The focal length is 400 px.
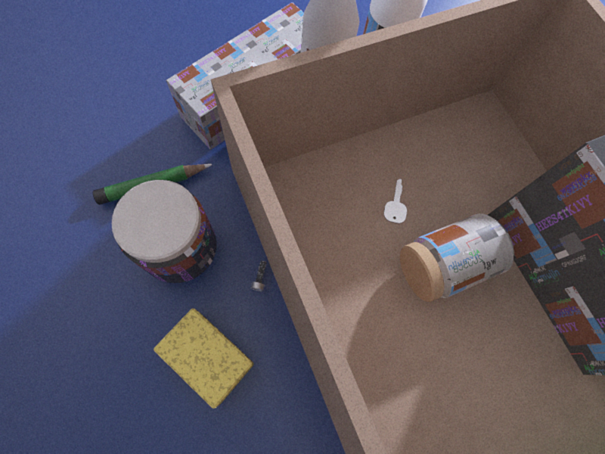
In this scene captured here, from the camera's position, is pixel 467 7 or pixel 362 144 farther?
pixel 362 144

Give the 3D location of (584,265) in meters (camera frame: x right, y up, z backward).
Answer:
(0.275, -0.037, -0.386)

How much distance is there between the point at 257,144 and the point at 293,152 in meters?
0.066

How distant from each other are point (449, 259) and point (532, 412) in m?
0.194

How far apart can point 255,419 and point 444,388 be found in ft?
0.674

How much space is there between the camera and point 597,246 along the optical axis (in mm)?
365

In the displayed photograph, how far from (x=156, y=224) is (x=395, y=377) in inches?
11.69

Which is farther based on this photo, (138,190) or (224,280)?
(224,280)

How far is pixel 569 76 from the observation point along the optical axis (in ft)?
1.479

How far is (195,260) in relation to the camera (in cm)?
40.9

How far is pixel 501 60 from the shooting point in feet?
1.638

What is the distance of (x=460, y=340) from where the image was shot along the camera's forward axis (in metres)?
0.449

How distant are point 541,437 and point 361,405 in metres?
0.283

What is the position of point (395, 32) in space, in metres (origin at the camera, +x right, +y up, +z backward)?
(0.089, 0.185, -0.377)

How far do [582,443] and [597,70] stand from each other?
1.296ft

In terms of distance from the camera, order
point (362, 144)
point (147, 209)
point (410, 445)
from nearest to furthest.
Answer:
point (147, 209)
point (410, 445)
point (362, 144)

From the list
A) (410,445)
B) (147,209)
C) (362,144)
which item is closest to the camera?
(147,209)

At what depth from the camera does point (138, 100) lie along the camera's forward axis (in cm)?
53.4

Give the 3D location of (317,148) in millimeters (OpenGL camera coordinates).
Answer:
(19, 102, -518)

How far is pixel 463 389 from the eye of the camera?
431 millimetres

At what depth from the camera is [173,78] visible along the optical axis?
0.462 metres

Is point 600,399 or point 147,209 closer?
point 147,209

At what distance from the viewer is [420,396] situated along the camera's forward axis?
16.79 inches
